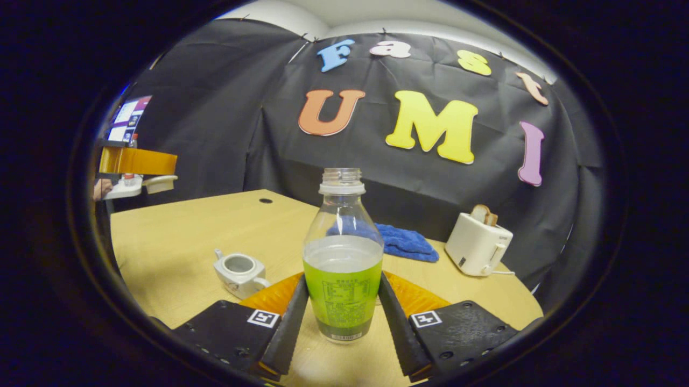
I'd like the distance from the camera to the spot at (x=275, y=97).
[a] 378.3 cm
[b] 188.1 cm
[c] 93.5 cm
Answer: c
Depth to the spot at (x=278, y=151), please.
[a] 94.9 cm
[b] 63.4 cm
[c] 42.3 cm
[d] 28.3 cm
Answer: a
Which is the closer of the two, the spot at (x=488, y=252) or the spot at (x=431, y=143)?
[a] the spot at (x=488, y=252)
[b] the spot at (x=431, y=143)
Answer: a
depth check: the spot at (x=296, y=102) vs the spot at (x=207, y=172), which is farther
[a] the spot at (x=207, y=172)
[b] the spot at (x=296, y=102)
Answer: b
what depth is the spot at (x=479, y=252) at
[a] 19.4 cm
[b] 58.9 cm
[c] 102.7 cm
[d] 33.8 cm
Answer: d
